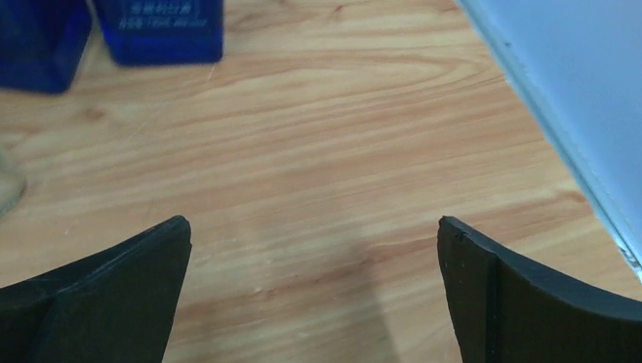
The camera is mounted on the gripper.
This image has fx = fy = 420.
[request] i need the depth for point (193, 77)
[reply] The depth is 237 mm.
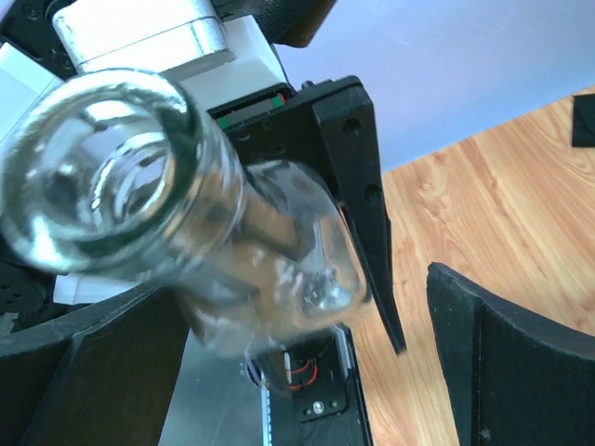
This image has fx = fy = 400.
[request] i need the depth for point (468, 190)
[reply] The depth is 579 mm.
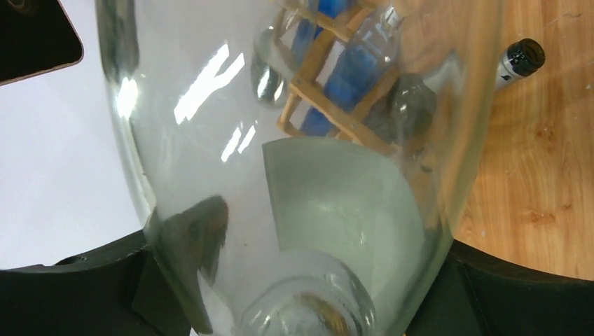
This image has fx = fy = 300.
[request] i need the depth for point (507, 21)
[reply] The depth is 327 mm.
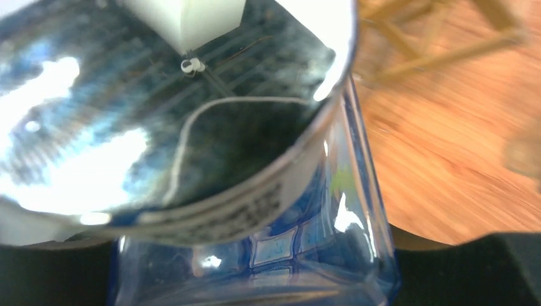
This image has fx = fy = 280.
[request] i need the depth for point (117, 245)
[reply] The depth is 73 mm.
